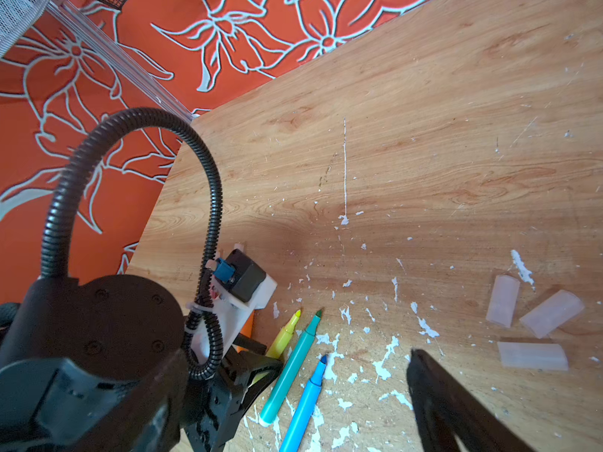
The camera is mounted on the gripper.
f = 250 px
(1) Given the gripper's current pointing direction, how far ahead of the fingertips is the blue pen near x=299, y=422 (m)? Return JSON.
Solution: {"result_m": 0.076}
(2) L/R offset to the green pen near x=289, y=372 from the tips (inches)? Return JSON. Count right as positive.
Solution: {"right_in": -0.4}
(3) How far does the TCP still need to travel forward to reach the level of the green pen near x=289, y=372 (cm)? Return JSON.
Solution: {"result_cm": 11.5}
